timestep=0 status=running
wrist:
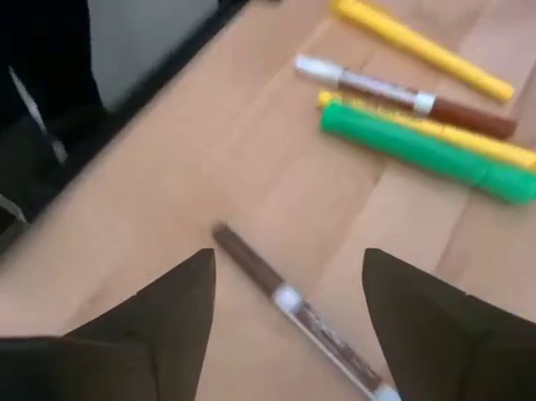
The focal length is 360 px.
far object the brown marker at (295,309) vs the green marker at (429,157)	the green marker
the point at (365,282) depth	107 mm
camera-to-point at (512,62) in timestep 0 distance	241 mm
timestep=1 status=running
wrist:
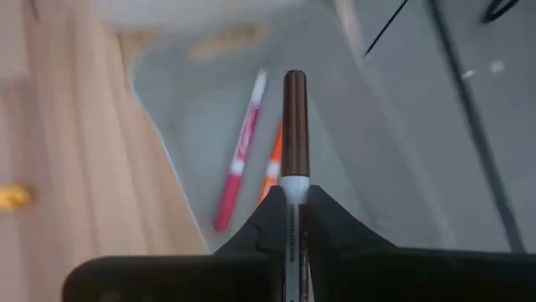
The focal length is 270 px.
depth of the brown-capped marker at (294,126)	111 mm
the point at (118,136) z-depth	221 mm
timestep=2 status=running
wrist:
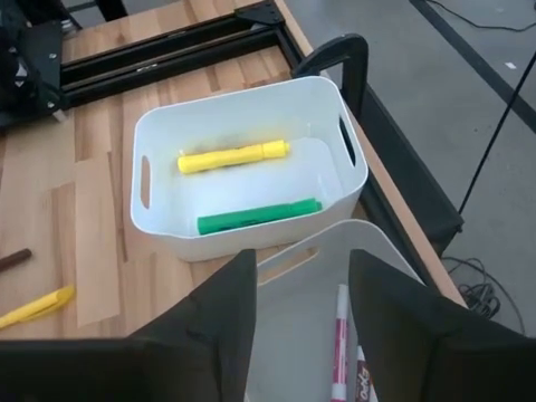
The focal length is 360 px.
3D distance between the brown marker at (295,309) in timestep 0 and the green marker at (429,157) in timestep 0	110 mm
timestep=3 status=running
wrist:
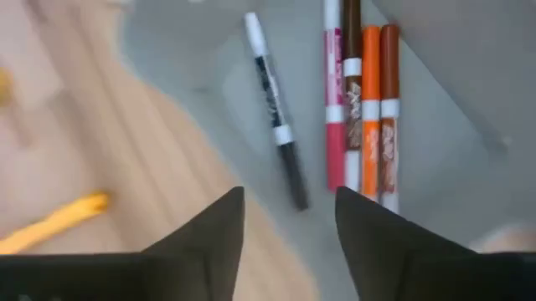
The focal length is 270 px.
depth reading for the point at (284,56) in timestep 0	250 mm
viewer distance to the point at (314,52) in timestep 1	209 mm
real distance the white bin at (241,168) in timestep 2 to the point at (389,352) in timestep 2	331 mm
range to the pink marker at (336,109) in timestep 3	171 mm
